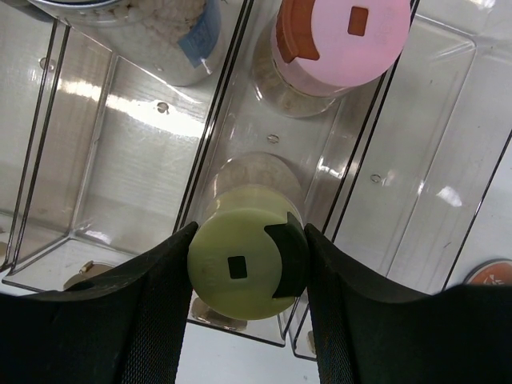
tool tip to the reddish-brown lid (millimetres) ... 205
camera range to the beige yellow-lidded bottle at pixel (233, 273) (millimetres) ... 118
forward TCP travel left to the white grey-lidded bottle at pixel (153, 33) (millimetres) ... 27
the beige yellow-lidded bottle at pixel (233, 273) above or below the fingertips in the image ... below
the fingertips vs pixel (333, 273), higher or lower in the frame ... higher
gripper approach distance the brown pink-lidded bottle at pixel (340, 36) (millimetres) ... 32
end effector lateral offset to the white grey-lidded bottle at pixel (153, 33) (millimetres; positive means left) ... 32
